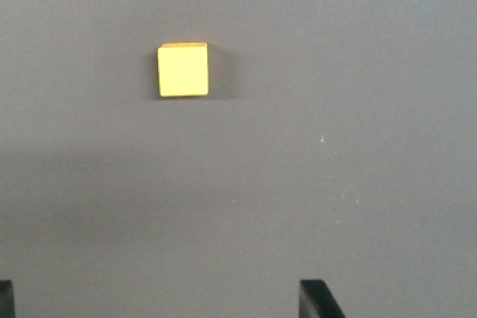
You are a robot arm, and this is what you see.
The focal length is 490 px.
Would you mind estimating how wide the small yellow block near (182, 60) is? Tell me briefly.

Around 5cm, I'd say.

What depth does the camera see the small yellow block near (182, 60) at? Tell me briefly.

50cm or so.

